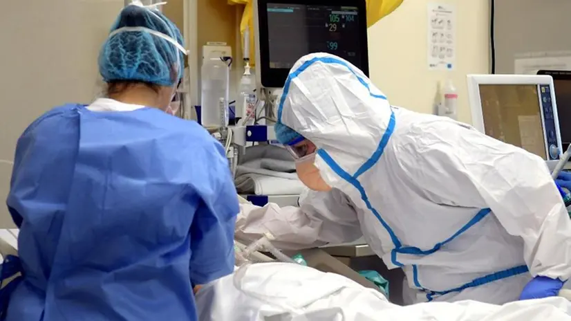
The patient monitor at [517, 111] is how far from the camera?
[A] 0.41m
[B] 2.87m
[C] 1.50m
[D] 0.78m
B
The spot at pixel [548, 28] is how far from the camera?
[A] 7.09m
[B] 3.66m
B
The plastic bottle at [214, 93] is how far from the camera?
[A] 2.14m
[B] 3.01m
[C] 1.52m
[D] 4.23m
B
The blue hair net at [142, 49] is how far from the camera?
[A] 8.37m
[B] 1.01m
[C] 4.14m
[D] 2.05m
D
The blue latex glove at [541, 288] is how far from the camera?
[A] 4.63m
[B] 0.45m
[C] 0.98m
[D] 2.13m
D
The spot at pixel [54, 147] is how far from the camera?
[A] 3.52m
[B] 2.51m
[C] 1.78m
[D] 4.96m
C
